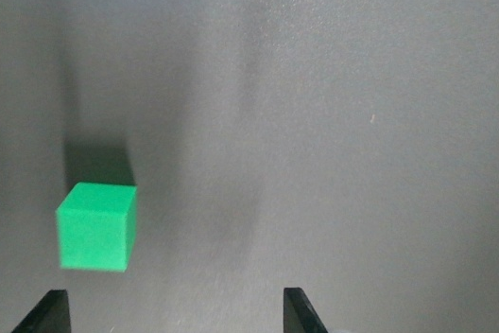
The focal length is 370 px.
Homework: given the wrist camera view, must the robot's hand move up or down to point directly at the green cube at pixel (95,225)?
Up
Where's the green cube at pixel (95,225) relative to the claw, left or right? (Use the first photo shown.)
Left
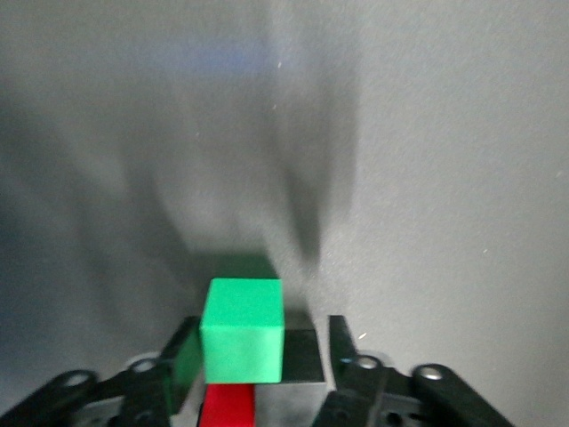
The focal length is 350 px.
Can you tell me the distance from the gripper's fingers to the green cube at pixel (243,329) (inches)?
1.6 in
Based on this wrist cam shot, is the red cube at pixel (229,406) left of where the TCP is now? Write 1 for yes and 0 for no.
1
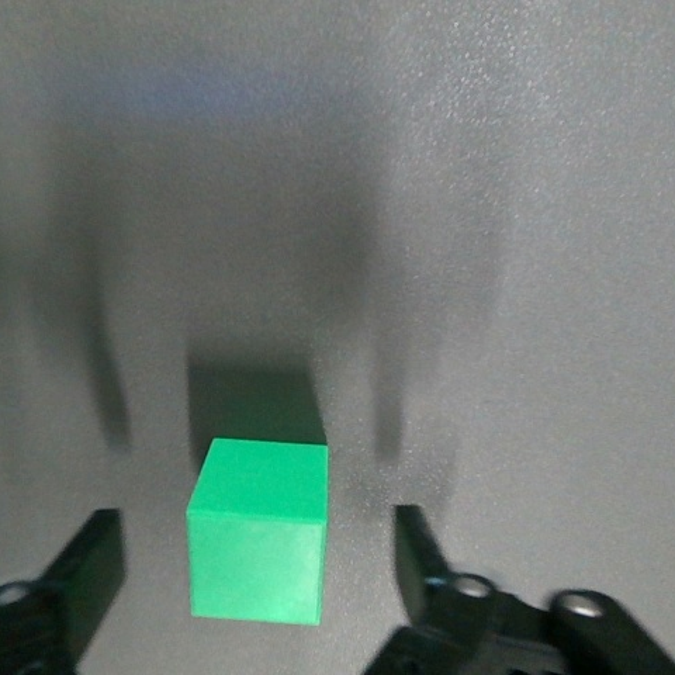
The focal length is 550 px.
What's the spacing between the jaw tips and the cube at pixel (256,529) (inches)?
1.4 in
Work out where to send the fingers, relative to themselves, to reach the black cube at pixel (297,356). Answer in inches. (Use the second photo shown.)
Right 0.6 in, then down 0.0 in, then back 0.3 in
